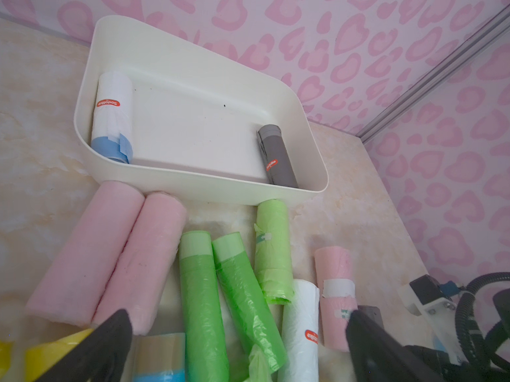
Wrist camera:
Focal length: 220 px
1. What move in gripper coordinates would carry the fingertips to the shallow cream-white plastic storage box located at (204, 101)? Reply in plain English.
Measured from the fingertips in gripper coordinates, the shallow cream-white plastic storage box located at (204, 101) lies 6.6cm to the left, 4.8cm up and 40.2cm forward.
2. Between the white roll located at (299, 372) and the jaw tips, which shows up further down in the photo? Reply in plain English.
In the photo, the white roll located at (299, 372) appears further down.
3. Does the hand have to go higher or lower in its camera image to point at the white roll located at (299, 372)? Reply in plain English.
Nudge it down.
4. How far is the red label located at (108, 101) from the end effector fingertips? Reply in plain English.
The fingertips are 29.5cm from the red label located at (108, 101).
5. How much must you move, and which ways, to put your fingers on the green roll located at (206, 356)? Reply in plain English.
Go 2.9cm to the left, 13.1cm down and 5.9cm forward.
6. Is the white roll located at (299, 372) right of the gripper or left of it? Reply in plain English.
From what I can see, right.
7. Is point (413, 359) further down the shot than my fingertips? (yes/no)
Yes.
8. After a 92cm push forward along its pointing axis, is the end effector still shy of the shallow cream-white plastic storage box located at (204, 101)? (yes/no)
No.
